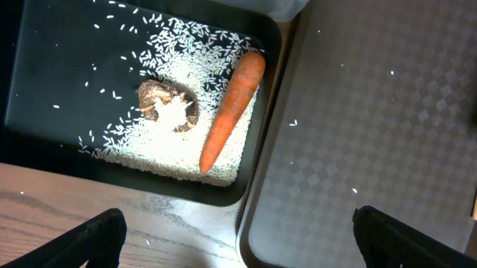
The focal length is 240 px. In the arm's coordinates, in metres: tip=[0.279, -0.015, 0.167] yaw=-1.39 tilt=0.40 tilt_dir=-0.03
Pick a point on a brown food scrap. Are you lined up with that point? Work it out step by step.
Brown food scrap: at (149, 96)
Spot straight below the gripper: (225, 154)
Error right in the picture ~ -0.074 m
Error up in the picture ~ 0.060 m
Picture right, in the arm's axes = (cos(yaw), sin(yaw)) = (cos(-1.39), sin(-1.39)) = (0.180, -0.984)
Picture up, in the arm's axes = (-sin(yaw), cos(yaw)) = (0.984, 0.180)
Move = error right * picture right + error up * picture up = -0.074 * (0.180, -0.984) + 0.060 * (0.984, 0.180) = (0.046, 0.084) m
Target = tip + move = (0.279, -0.015) + (0.046, 0.084) = (0.325, 0.069) m
Distance to move = sqrt(0.046**2 + 0.084**2) = 0.096 m
Lined up (within 0.02 m)? 0.096 >= 0.02, so no
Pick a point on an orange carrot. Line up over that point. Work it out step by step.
Orange carrot: at (232, 108)
Spot straight below the gripper: (225, 154)
Error right in the picture ~ 0.006 m
Error up in the picture ~ 0.050 m
Picture right, in the arm's axes = (cos(yaw), sin(yaw)) = (cos(-1.39), sin(-1.39)) = (0.180, -0.984)
Picture up, in the arm's axes = (-sin(yaw), cos(yaw)) = (0.984, 0.180)
Move = error right * picture right + error up * picture up = 0.006 * (0.180, -0.984) + 0.050 * (0.984, 0.180) = (0.050, 0.003) m
Target = tip + move = (0.279, -0.015) + (0.050, 0.003) = (0.329, -0.012) m
Distance to move = sqrt(0.050**2 + 0.003**2) = 0.050 m
Lined up already (within 0.02 m)? 0.050 >= 0.02, so no
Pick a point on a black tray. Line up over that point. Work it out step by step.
Black tray: at (45, 133)
Spot straight below the gripper: (225, 154)
Error right in the picture ~ -0.191 m
Error up in the picture ~ 0.023 m
Picture right, in the arm's axes = (cos(yaw), sin(yaw)) = (cos(-1.39), sin(-1.39)) = (0.180, -0.984)
Picture up, in the arm's axes = (-sin(yaw), cos(yaw)) = (0.984, 0.180)
Move = error right * picture right + error up * picture up = -0.191 * (0.180, -0.984) + 0.023 * (0.984, 0.180) = (-0.012, 0.192) m
Target = tip + move = (0.279, -0.015) + (-0.012, 0.192) = (0.267, 0.177) m
Distance to move = sqrt((-0.012)**2 + 0.192**2) = 0.192 m
Lined up already (within 0.02 m)? 0.192 >= 0.02, so no
